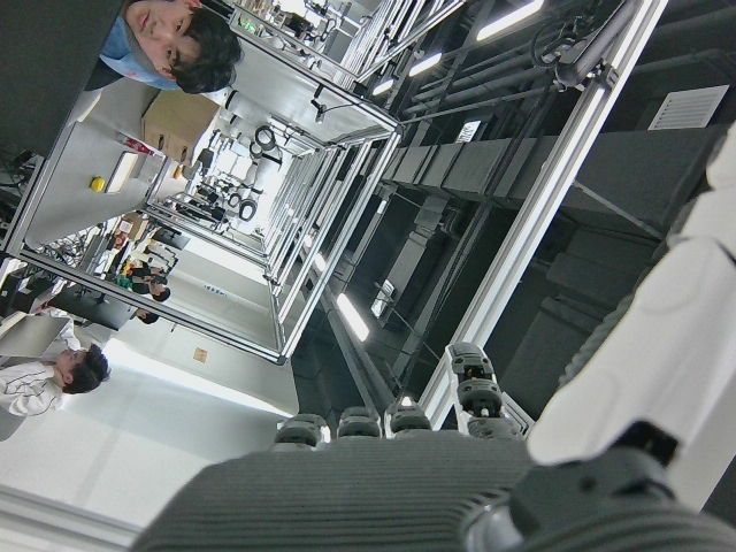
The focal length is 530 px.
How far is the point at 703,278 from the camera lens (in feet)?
0.236

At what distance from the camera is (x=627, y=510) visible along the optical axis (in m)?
0.065

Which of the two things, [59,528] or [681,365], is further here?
[59,528]

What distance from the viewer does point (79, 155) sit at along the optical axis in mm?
2208

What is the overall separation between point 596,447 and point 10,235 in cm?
236.4

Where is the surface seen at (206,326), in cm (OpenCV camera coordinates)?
(-65.0, 18.3, 213.1)

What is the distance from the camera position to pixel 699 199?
7.6 cm

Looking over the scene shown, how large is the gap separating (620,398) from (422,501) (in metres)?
0.032

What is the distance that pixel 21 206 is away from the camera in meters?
1.981

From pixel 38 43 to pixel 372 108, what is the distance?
5.402ft

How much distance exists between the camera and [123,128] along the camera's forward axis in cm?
258.6

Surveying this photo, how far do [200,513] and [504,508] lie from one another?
4.4 centimetres

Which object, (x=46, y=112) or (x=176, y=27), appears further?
(x=176, y=27)

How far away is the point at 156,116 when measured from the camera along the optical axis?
2.743 m

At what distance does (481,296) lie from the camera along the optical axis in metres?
0.659

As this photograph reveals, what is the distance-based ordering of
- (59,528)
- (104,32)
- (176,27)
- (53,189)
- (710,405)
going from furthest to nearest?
(53,189)
(176,27)
(104,32)
(59,528)
(710,405)

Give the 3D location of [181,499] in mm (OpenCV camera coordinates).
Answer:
(-29, 33, 81)

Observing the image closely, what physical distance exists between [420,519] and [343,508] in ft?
0.037

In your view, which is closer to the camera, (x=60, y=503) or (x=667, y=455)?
(x=667, y=455)

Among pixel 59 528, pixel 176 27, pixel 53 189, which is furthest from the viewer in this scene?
pixel 53 189

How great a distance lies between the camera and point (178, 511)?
80 millimetres

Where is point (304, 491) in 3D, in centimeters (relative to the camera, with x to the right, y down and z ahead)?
(-1.0, 3.2, 8.1)

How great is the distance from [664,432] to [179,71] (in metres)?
1.491
